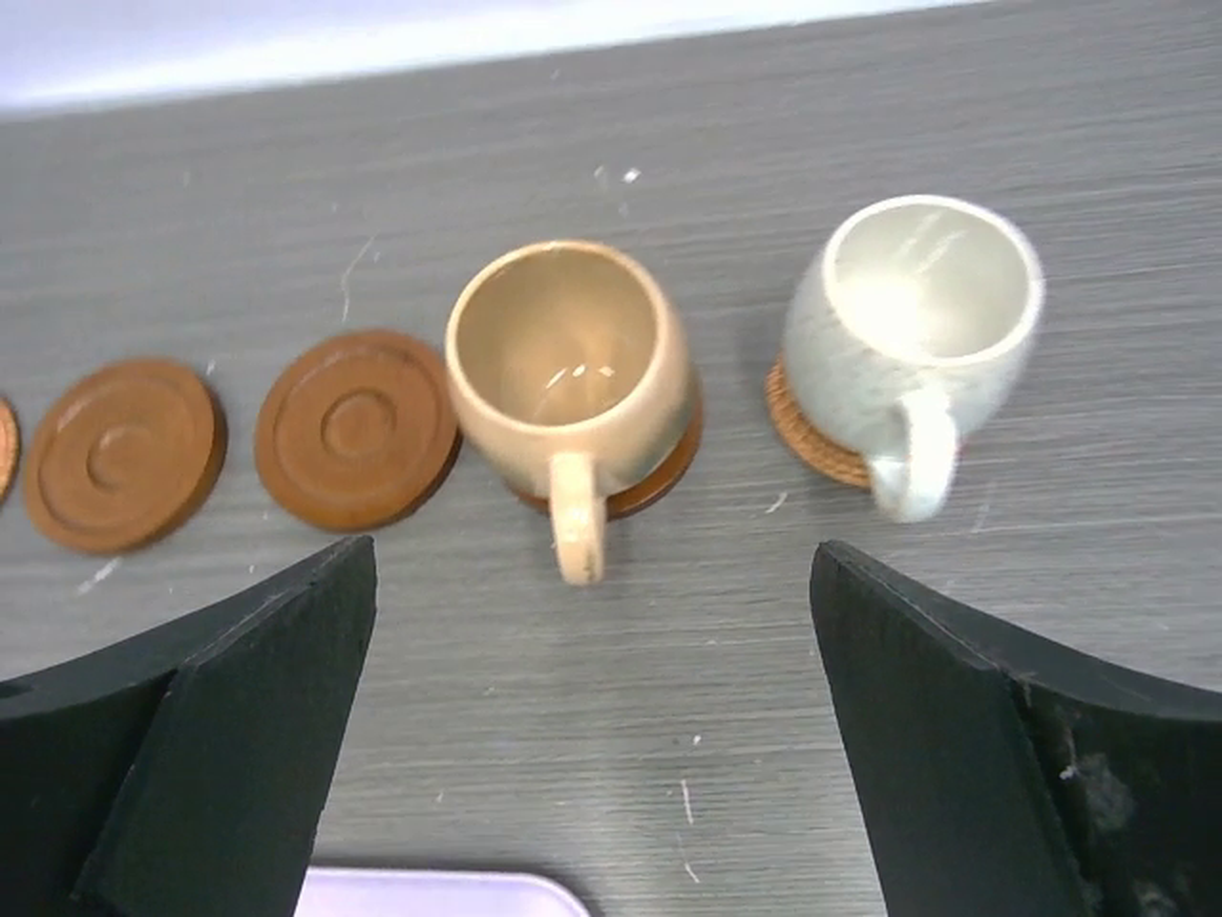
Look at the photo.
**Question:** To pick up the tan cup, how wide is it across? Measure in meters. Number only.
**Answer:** 0.089

